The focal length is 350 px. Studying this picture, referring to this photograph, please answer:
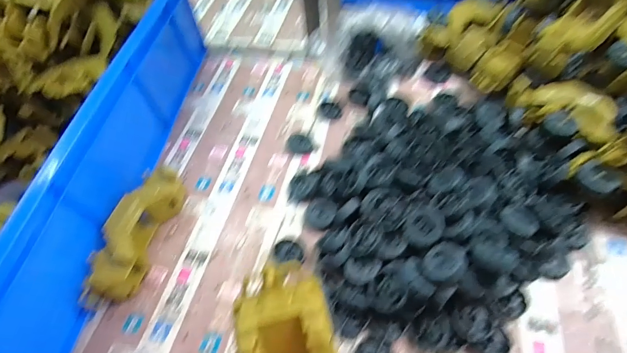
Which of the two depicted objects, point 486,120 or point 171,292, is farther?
point 486,120

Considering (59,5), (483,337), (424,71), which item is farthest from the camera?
(424,71)

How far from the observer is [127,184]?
48.7 cm

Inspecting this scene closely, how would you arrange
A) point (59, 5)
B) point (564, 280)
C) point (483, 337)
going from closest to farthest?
point (483, 337)
point (564, 280)
point (59, 5)

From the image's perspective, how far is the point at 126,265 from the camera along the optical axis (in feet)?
1.276

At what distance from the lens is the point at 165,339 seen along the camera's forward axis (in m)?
0.383

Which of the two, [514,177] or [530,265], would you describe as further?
[514,177]

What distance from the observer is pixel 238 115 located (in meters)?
0.573

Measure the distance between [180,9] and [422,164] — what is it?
465 mm

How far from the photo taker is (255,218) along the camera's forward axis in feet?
1.502

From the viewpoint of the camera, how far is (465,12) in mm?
587

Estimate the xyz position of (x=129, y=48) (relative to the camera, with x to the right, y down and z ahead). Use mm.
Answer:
(-238, -165, 456)

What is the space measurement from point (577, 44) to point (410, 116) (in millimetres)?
218

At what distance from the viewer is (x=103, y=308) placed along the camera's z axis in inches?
16.18

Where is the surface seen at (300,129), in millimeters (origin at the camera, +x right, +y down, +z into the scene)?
(-19, -72, 542)

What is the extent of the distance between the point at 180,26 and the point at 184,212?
1.060ft

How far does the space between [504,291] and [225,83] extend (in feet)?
1.694

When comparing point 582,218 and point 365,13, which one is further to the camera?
point 365,13

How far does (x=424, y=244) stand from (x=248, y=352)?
0.788 feet

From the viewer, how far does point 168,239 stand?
45.4cm

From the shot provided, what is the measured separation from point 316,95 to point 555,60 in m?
0.331

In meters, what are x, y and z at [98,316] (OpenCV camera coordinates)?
(-0.247, 0.161, 0.406)

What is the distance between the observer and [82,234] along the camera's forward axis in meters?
0.415
